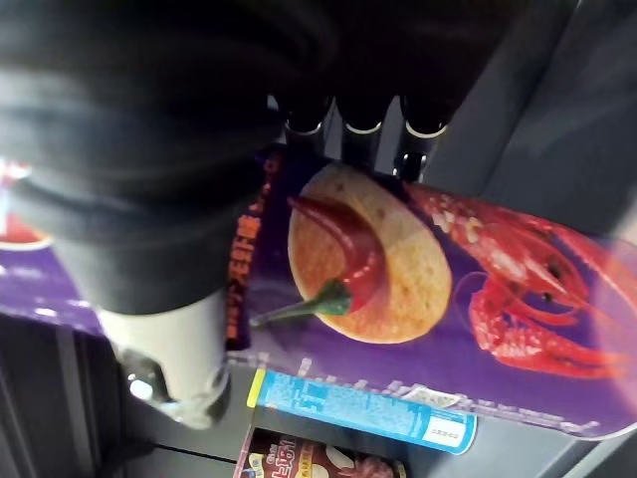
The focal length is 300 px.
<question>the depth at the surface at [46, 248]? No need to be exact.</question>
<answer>The camera is 80 millimeters from the surface at [46, 248].</answer>
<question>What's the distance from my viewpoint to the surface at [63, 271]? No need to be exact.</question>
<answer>Close to 82 millimeters.</answer>
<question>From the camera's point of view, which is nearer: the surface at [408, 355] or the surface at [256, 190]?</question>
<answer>The surface at [256, 190], it seems.</answer>
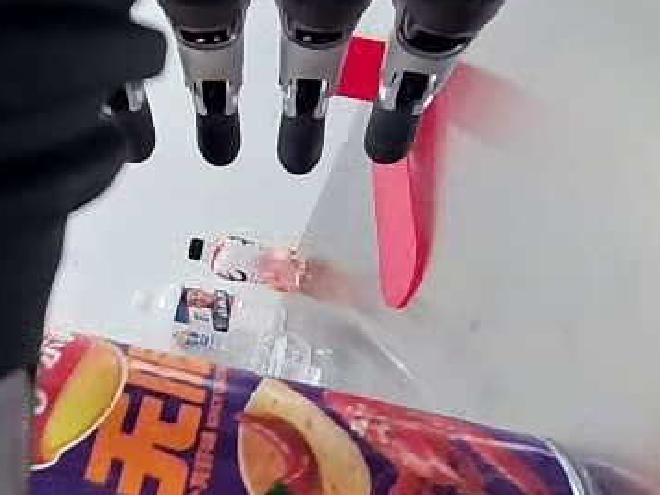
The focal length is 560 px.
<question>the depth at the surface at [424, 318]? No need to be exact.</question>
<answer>The camera is 363 millimeters from the surface at [424, 318].</answer>
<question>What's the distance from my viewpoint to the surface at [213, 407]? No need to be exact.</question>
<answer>Close to 147 millimeters.</answer>
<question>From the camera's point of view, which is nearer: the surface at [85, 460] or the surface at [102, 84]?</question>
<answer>The surface at [102, 84], it seems.</answer>
